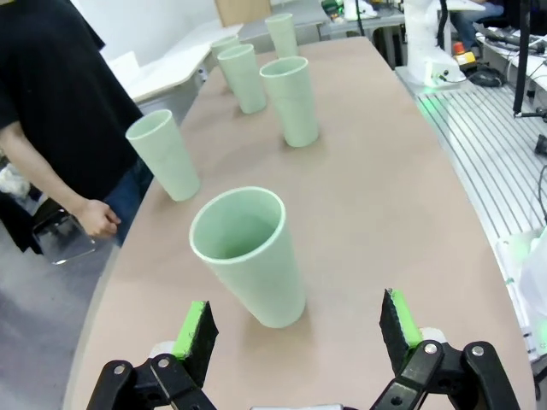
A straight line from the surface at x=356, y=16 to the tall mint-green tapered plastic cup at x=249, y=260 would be 84 inches long.
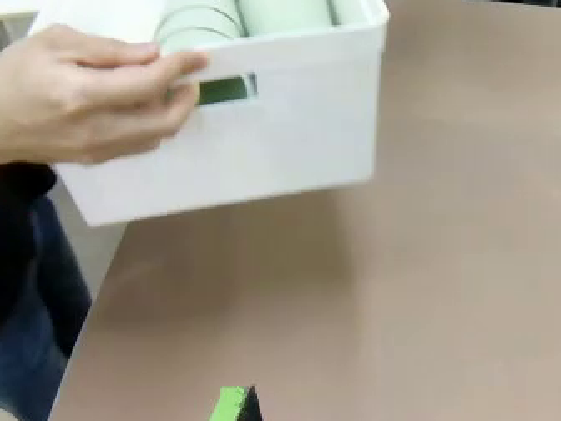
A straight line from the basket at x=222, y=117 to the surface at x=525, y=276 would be 14 inches long.
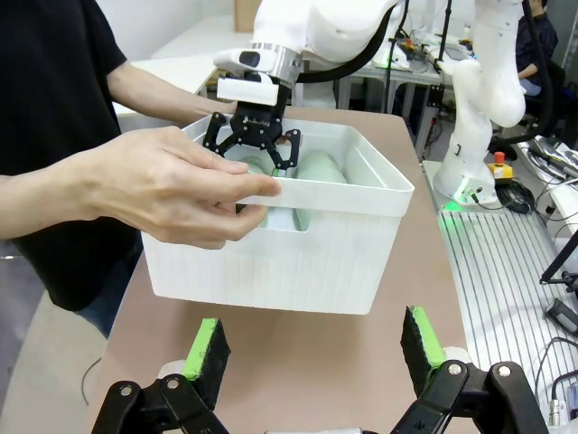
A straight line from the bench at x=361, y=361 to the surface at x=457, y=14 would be 127 inches long.
